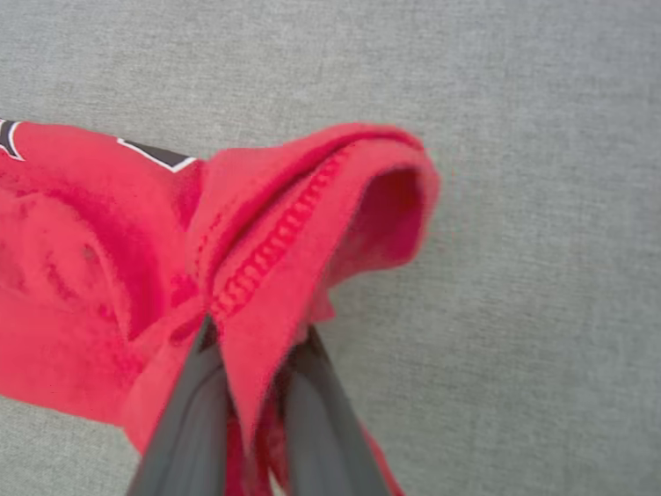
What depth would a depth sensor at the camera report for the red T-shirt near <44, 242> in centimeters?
16.8 centimeters
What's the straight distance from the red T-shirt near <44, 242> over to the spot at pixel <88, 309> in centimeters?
3.5 centimeters
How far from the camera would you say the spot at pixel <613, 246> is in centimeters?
17.2 centimeters
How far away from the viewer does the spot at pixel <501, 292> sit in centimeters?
17.0 centimeters
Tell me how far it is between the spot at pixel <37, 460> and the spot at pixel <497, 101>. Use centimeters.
25.4 centimeters
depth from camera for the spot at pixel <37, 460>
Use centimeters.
17.3 centimeters
